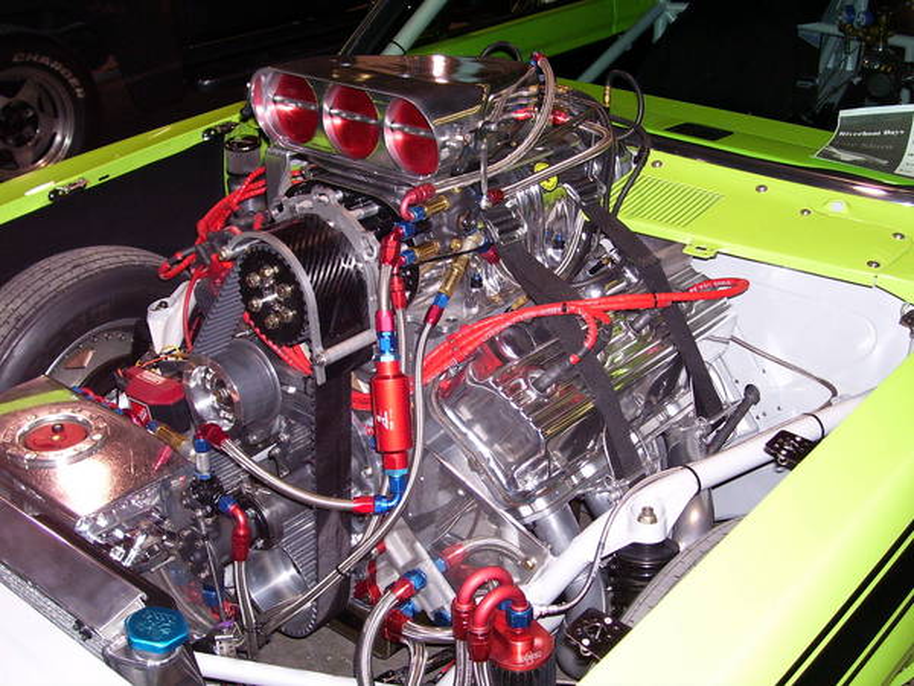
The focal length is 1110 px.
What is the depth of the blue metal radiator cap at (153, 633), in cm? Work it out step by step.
Edges: (125, 630), (189, 630)
Physical span ≈ 6.3 cm
Apparent span = 189 - 125 = 64 px
Distance = focal length * physical span / apparent span = 1110 * 6.3 / 64 = 109.3 cm
